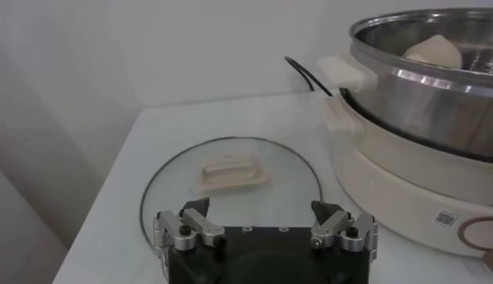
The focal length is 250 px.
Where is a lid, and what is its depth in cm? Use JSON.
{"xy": [257, 180], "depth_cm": 36.8}
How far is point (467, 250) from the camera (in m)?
0.276
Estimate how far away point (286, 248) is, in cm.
14.1
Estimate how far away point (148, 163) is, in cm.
46.1
